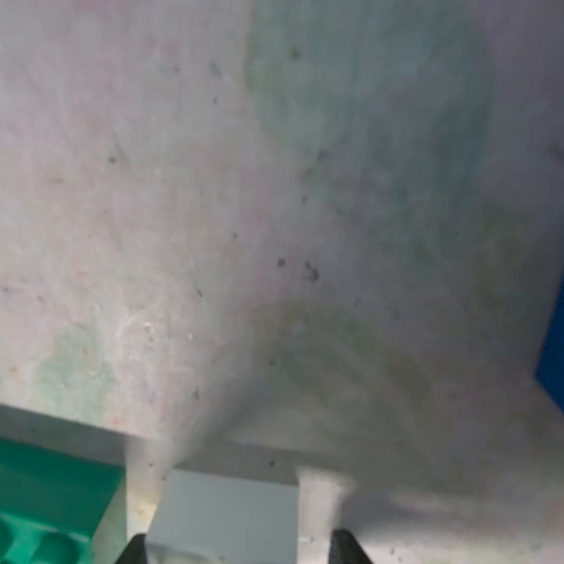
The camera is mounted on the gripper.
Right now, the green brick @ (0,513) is 53mm from the gripper tips.
